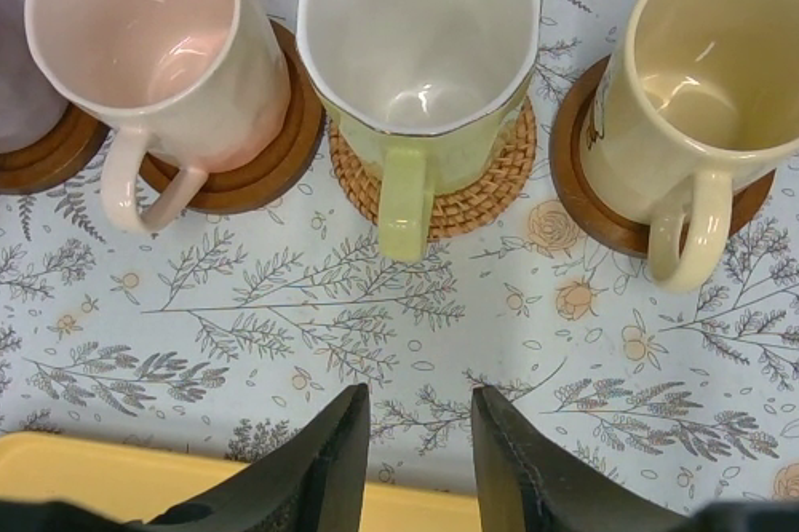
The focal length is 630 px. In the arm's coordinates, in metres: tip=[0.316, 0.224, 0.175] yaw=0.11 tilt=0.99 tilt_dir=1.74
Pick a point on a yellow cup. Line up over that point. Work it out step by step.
Yellow cup: at (414, 24)
Where the gripper would land: (450, 397)
Offset right in the picture ~ -0.012 m
Offset up in the picture ~ 0.160 m
Picture right, in the arm's axes = (cos(yaw), sin(yaw)) = (cos(0.11), sin(0.11)) = (0.994, 0.110)
Picture up, in the arm's axes = (-sin(yaw), cos(yaw)) = (-0.110, 0.994)
Move = offset right * picture right + offset up * picture up = -0.012 * (0.994, 0.110) + 0.160 * (-0.110, 0.994) = (-0.030, 0.158) m
Target = tip + move = (0.316, 0.224) + (-0.030, 0.158) = (0.286, 0.382) m
Distance to move = sqrt((-0.030)**2 + 0.158**2) = 0.161 m
Lined up before moving (within 0.02 m)? 0.161 >= 0.02, so no
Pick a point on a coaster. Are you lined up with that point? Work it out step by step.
Coaster: at (606, 227)
Where the gripper would land: (450, 397)
Offset right in the picture ~ 0.077 m
Offset up in the picture ~ 0.082 m
Picture right, in the arm's axes = (cos(yaw), sin(yaw)) = (cos(0.11), sin(0.11)) = (0.994, 0.110)
Picture up, in the arm's axes = (-sin(yaw), cos(yaw)) = (-0.110, 0.994)
Move = offset right * picture right + offset up * picture up = 0.077 * (0.994, 0.110) + 0.082 * (-0.110, 0.994) = (0.068, 0.090) m
Target = tip + move = (0.316, 0.224) + (0.068, 0.090) = (0.384, 0.314) m
Distance to move = sqrt(0.068**2 + 0.090**2) = 0.113 m
Lined up (within 0.02 m)? 0.113 >= 0.02, so no
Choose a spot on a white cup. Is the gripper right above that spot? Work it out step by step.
White cup: at (149, 29)
Where the gripper would land: (450, 397)
Offset right in the picture ~ -0.143 m
Offset up in the picture ~ 0.177 m
Picture right, in the arm's axes = (cos(yaw), sin(yaw)) = (cos(0.11), sin(0.11)) = (0.994, 0.110)
Picture up, in the arm's axes = (-sin(yaw), cos(yaw)) = (-0.110, 0.994)
Move = offset right * picture right + offset up * picture up = -0.143 * (0.994, 0.110) + 0.177 * (-0.110, 0.994) = (-0.162, 0.160) m
Target = tip + move = (0.316, 0.224) + (-0.162, 0.160) = (0.154, 0.384) m
Distance to move = sqrt((-0.162)**2 + 0.160**2) = 0.228 m
Lined up (within 0.02 m)? 0.228 >= 0.02, so no
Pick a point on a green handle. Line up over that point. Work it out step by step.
Green handle: at (408, 184)
Where the gripper would land: (450, 397)
Offset right in the picture ~ -0.010 m
Offset up in the picture ~ 0.074 m
Picture right, in the arm's axes = (cos(yaw), sin(yaw)) = (cos(0.11), sin(0.11)) = (0.994, 0.110)
Picture up, in the arm's axes = (-sin(yaw), cos(yaw)) = (-0.110, 0.994)
Move = offset right * picture right + offset up * picture up = -0.010 * (0.994, 0.110) + 0.074 * (-0.110, 0.994) = (-0.018, 0.072) m
Target = tip + move = (0.316, 0.224) + (-0.018, 0.072) = (0.298, 0.296) m
Distance to move = sqrt((-0.018)**2 + 0.072**2) = 0.074 m
Lined up before moving (within 0.02 m)? 0.074 >= 0.02, so no
